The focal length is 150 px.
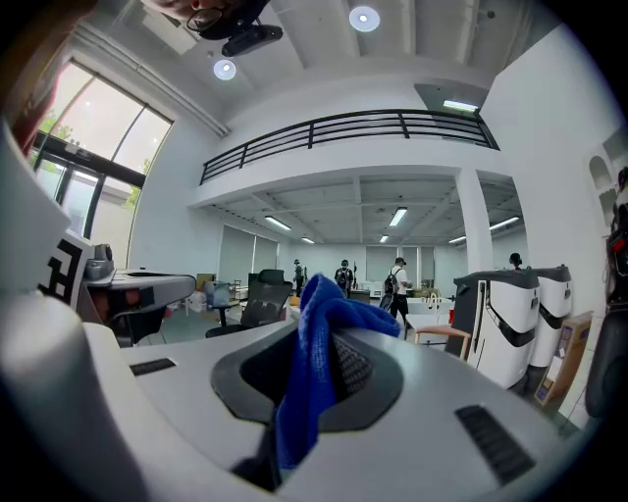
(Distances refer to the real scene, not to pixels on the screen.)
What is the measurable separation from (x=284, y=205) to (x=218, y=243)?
92.60 inches

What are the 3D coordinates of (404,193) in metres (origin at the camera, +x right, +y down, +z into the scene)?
(1.856, -1.128, 2.641)

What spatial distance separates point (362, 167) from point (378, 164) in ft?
0.673

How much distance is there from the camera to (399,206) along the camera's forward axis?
10.060ft

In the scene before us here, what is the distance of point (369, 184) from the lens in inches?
99.23

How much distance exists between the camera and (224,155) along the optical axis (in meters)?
3.014

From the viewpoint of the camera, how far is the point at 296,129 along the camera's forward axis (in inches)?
93.96

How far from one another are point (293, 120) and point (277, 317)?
3.602 metres

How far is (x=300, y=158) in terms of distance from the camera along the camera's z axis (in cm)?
202.7

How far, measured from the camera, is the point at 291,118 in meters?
2.568

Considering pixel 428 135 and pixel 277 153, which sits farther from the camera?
pixel 277 153

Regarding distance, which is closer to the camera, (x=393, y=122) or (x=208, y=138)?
(x=393, y=122)

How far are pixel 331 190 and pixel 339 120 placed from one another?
1.331 metres

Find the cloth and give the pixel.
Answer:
[312, 358]

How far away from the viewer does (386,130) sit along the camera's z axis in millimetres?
1828

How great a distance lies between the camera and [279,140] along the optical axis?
2.494 metres

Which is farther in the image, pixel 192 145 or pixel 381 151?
pixel 192 145

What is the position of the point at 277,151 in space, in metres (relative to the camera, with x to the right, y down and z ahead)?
(-0.682, -1.826, 2.439)
